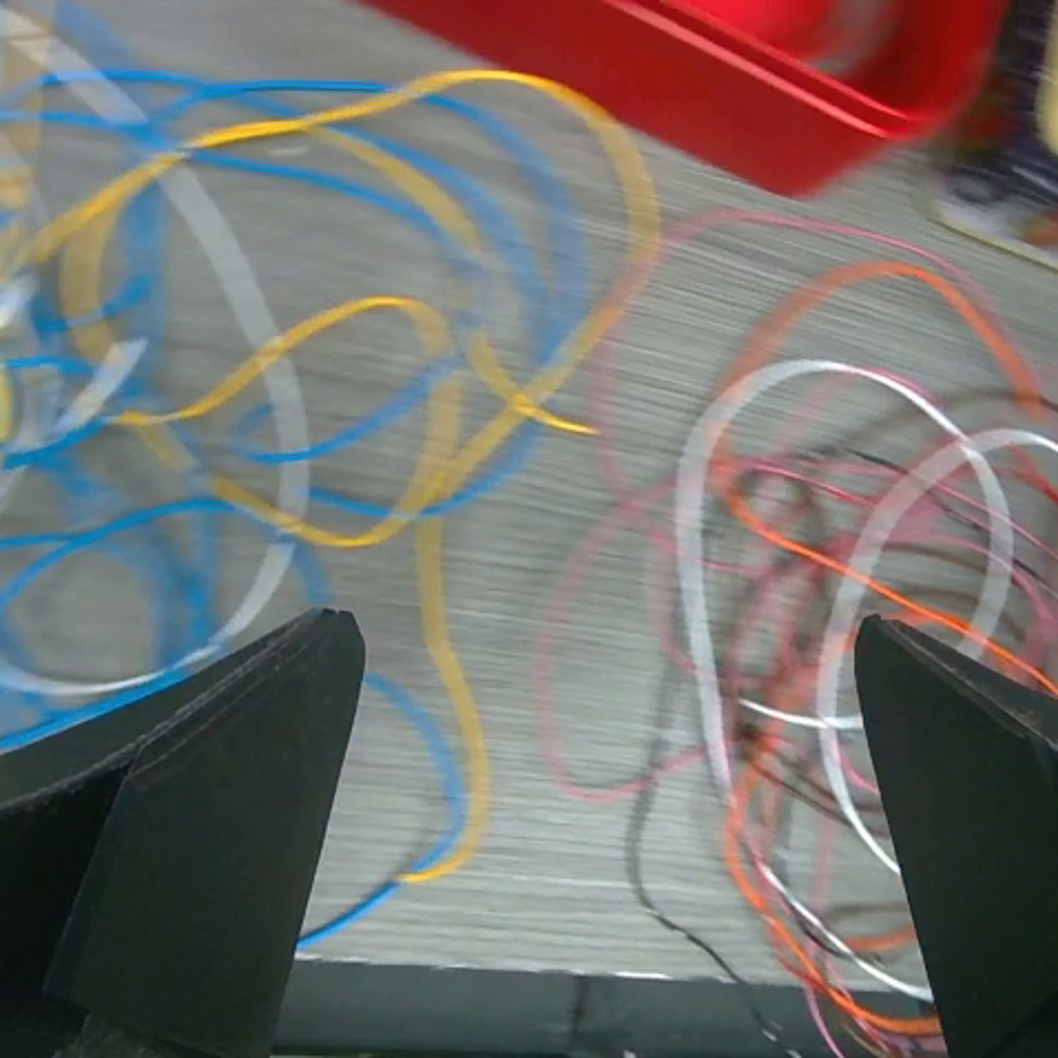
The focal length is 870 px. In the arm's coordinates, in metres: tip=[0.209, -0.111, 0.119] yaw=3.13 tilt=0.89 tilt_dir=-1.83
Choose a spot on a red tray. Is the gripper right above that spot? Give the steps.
Red tray: pixel (696, 83)
Going straight down, the gripper lands at: (498, 591)
Offset right in the picture ≈ 0.042 m
Offset up in the picture ≈ 0.133 m
Picture right, in the arm's axes = (cos(yaw), sin(yaw)) = (cos(3.13), sin(3.13)) = (-1.000, 0.012)
Picture up, in the arm's axes = (-sin(yaw), cos(yaw)) = (-0.012, -1.000)
Move = offset right × picture right + offset up × picture up = 0.042 × (-1.000, 0.012) + 0.133 × (-0.012, -1.000) = (-0.044, -0.132) m
Target = tip + move = (0.209, -0.111) + (-0.044, -0.132) = (0.165, -0.243) m
Length of the move = √((-0.044)² + (-0.132)²) = 0.139 m
Lined up (within 0.02 m)? 0.139 ≥ 0.02, so no
